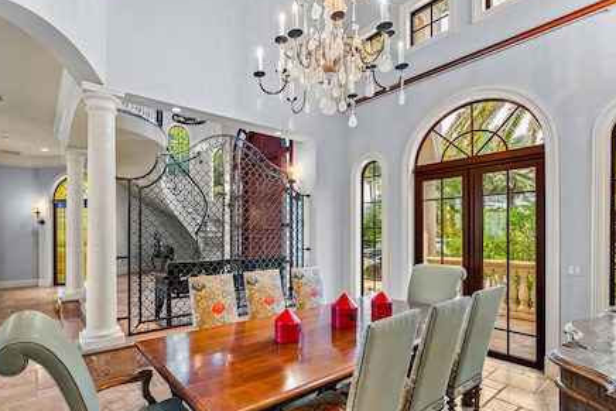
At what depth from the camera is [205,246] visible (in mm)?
6422

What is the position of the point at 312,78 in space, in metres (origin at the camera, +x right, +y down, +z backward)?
(0.00, -1.02, -2.95)

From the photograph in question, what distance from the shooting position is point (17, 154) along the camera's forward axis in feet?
22.5

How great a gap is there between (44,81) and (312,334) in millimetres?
4113

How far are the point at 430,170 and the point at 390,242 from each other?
102 centimetres

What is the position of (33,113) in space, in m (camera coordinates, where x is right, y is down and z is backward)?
(-3.99, -1.33, -4.56)

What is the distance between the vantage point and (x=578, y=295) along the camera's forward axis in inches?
135

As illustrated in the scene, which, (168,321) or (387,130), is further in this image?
(387,130)

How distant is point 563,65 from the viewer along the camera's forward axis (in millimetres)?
3735

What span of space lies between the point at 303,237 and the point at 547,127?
3.02m

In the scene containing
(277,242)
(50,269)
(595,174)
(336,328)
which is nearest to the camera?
(336,328)

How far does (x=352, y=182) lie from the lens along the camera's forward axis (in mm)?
5322

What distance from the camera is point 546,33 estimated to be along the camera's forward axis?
12.6 ft

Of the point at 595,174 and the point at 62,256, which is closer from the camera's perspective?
the point at 595,174

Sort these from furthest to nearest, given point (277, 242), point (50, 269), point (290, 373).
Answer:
point (50, 269), point (277, 242), point (290, 373)

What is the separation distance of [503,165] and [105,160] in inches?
159

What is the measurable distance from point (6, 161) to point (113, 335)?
22.3ft

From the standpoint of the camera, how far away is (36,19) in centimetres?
220

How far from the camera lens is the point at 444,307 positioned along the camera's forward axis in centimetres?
180

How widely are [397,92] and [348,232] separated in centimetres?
202

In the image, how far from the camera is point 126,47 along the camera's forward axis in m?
3.23

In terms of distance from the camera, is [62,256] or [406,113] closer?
[406,113]

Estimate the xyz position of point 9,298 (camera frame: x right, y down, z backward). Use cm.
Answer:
(-592, 184, -581)
